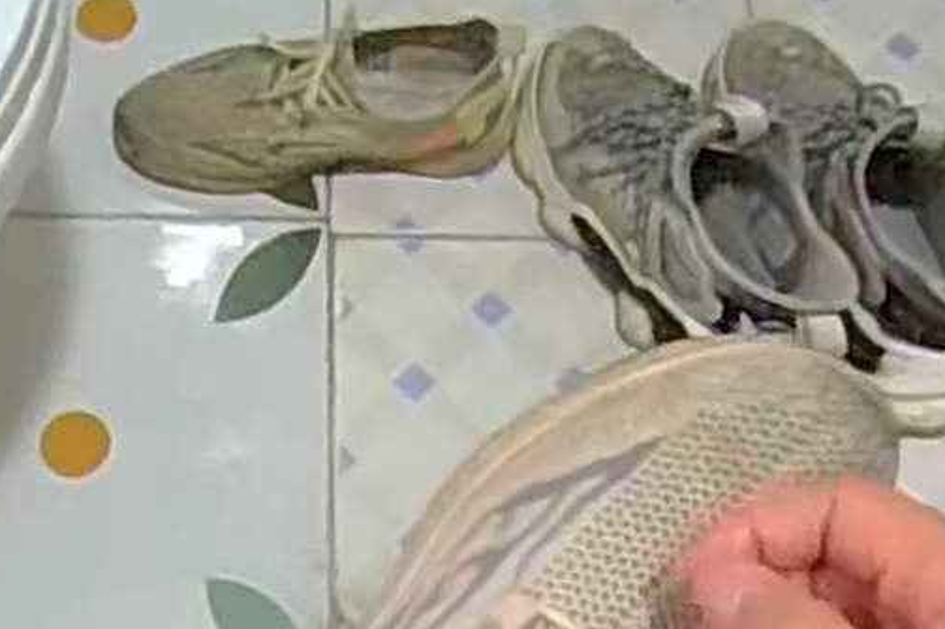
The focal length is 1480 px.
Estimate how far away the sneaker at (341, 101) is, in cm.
91.4
